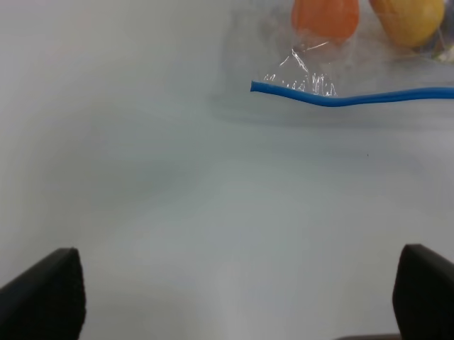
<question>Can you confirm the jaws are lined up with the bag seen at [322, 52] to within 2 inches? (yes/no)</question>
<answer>No</answer>
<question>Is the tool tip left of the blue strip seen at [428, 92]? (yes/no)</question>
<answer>Yes</answer>
